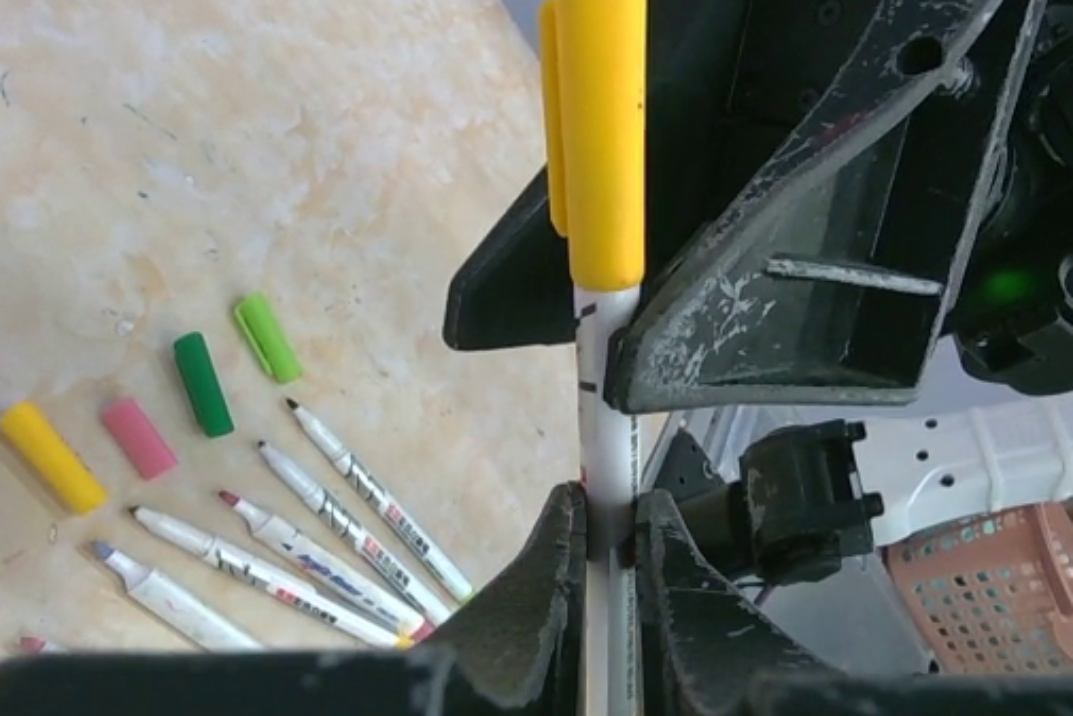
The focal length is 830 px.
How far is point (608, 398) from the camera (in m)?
0.124
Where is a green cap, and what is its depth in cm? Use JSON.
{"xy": [253, 315], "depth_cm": 36.2}
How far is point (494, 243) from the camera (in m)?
0.142
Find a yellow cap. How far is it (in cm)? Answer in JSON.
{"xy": [22, 423], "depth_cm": 27.0}
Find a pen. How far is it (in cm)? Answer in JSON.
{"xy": [372, 491], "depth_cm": 38.4}
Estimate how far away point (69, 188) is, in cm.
32.2
